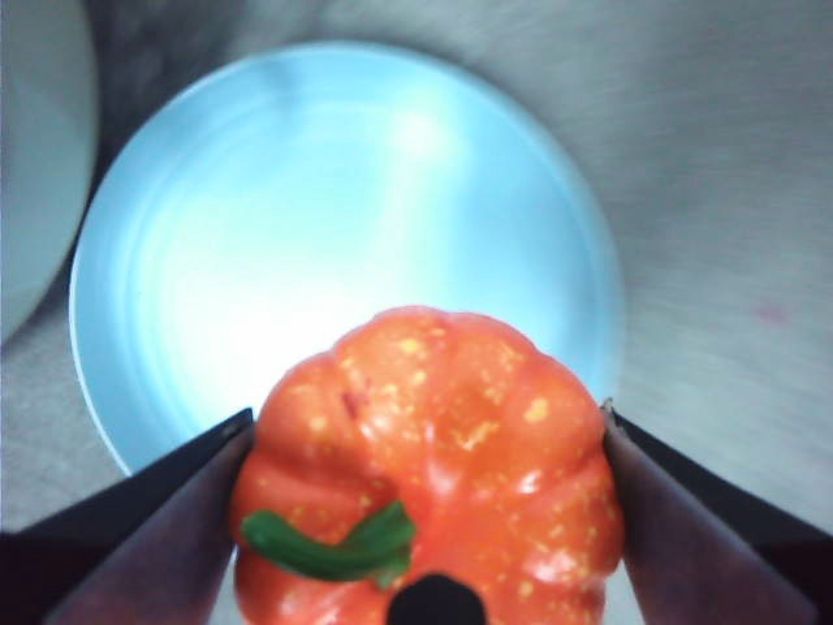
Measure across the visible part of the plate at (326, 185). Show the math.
Real size ~ 19.1 cm
Edge pixels: (72, 280), (592, 199)
Size in pixels = sqrt((592 - 72)**2 + (280 - 199)**2) = 526 px
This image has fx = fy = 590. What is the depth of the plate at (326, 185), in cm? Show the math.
Depth = focal length * real size / size in pixels = 590 * 19.1 / 526 = 21.4 cm
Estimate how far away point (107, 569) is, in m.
0.077
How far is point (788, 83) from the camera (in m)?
0.231
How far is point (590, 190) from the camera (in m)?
0.237
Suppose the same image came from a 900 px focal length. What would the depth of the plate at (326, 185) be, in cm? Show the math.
Depth = focal length * real size / size in pixels = 900 * 19.1 / 526 = 32.7 cm
